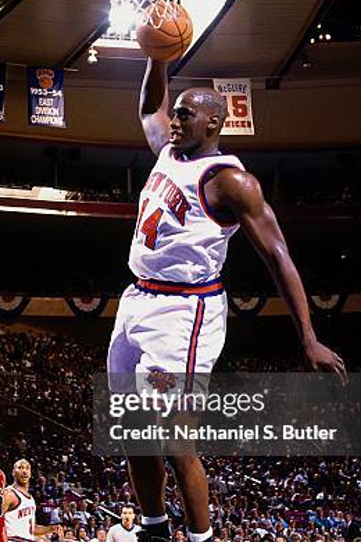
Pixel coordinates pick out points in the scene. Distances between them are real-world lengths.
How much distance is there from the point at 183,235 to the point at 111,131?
24364mm

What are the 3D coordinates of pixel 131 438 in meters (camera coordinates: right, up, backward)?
(-0.18, -0.60, -4.09)

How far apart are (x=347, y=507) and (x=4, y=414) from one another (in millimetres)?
7341

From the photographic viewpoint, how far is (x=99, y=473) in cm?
2209

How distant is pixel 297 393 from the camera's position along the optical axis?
27.6 metres

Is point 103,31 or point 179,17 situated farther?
point 103,31

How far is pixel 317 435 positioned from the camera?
27.4m

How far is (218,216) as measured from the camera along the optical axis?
4023 millimetres

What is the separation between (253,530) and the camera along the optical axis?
64.8 ft

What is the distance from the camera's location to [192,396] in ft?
13.0

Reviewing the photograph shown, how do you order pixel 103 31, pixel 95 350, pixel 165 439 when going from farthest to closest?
pixel 95 350 > pixel 103 31 > pixel 165 439

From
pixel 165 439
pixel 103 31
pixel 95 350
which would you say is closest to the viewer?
pixel 165 439

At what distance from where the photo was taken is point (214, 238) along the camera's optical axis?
404cm

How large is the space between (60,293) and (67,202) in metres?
3.05

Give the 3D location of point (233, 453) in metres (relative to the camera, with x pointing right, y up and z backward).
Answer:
(1.11, -3.78, -23.83)

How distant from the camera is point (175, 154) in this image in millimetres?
4200

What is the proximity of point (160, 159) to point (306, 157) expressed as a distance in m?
26.2

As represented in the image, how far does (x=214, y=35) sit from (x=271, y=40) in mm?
1442

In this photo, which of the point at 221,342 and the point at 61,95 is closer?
the point at 221,342

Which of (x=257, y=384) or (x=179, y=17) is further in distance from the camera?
(x=257, y=384)

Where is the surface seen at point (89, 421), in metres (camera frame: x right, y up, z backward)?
(-2.03, -3.37, -25.71)

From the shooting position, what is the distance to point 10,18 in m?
24.7

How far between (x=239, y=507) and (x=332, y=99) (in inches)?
468
